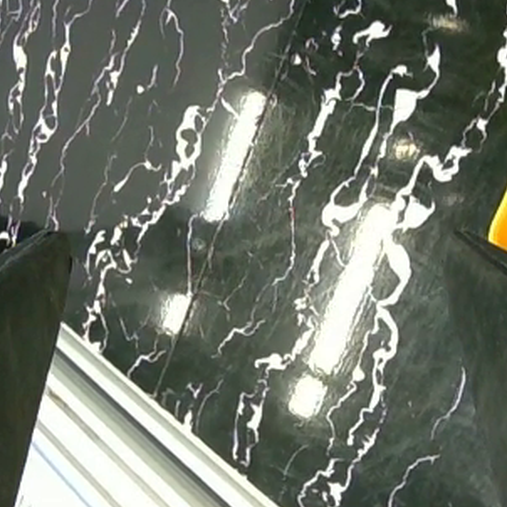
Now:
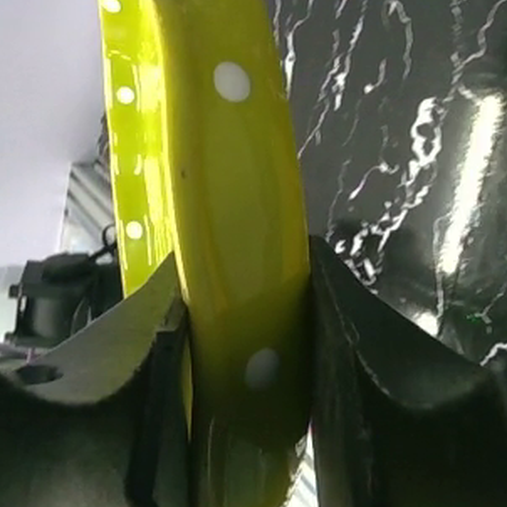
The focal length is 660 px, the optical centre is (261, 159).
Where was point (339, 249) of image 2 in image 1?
[100, 238]
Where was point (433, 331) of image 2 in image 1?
[179, 319]
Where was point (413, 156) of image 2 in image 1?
[176, 158]
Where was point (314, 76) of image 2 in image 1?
[89, 69]
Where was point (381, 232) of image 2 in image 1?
[141, 225]
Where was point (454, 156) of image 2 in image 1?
[211, 161]
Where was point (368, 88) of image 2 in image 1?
[140, 89]
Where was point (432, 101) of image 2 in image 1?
[196, 109]
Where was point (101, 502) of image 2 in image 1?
on the gripper
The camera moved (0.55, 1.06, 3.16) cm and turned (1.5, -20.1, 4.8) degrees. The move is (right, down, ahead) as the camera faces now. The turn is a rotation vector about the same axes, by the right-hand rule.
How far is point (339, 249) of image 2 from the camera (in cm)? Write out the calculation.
In image 1: (100, 238)
Lens distortion: small
With the camera's turn undone = (100, 238) rotated by (-1.5, 20.1, -4.8) degrees = (342, 257)
Disparity in y = 257 - 249 = 8 px, too small to triangulate
Depth by eye ≈ 48.3 cm
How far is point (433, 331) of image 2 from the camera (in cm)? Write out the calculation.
In image 1: (179, 319)
Lens distortion: small
With the camera's turn undone = (179, 319) rotated by (-1.5, 20.1, -4.8) degrees = (429, 338)
Disparity in y = 338 - 331 = 7 px, too small to triangulate
Depth by eye ≈ 40.9 cm
